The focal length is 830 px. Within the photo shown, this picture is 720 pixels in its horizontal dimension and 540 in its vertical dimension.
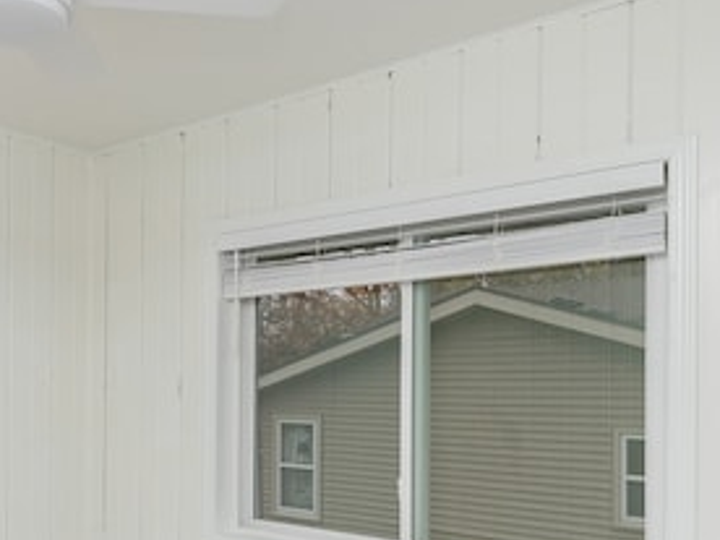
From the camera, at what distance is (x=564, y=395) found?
2.64m

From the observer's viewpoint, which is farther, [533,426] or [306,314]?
[306,314]

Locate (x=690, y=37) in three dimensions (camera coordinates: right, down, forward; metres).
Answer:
(0.83, -0.58, 2.47)

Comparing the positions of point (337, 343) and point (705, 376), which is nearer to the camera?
point (705, 376)

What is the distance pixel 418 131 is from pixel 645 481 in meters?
1.26

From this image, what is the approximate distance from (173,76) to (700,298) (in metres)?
1.77

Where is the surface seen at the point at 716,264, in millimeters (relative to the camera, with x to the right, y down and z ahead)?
(886, 3, 2359)

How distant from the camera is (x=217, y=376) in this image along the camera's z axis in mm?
3233

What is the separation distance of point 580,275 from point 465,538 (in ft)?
2.97

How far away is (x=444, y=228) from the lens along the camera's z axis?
282 centimetres

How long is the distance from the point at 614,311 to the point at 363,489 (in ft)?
3.39

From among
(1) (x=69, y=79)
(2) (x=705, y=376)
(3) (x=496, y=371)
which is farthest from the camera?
(3) (x=496, y=371)

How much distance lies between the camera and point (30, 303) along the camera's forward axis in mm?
3363

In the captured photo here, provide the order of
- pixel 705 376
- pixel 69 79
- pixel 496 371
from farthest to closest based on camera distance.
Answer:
pixel 496 371 > pixel 705 376 > pixel 69 79

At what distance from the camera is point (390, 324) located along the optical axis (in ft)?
9.76

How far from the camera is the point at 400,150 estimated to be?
9.44 ft

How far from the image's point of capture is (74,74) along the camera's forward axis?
191 centimetres

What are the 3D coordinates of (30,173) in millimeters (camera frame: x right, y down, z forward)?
(-1406, -419, 3435)

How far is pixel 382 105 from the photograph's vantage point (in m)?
2.93

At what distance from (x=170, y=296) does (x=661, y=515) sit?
1967 millimetres

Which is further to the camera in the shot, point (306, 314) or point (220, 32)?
point (306, 314)

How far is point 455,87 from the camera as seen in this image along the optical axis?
279 cm

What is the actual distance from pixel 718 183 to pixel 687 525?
882 mm
